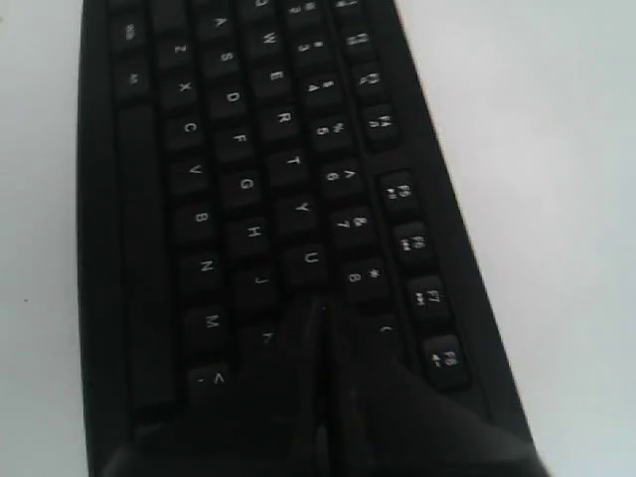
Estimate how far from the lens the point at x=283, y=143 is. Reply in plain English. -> From the viewpoint of this photo, the point at x=283, y=143 is 187 mm away.
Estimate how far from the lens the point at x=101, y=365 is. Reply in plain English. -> From the viewpoint of this photo, the point at x=101, y=365 is 173 mm away.
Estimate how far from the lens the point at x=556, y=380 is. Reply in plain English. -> From the viewpoint of this photo, the point at x=556, y=380 is 163 mm away.
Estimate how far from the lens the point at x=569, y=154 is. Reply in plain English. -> From the viewpoint of this photo, the point at x=569, y=154 is 185 mm away.
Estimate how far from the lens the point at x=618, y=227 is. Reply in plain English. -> From the viewpoint of this photo, the point at x=618, y=227 is 175 mm away.
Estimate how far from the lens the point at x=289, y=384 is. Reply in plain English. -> From the viewpoint of this photo, the point at x=289, y=384 is 75 mm away.
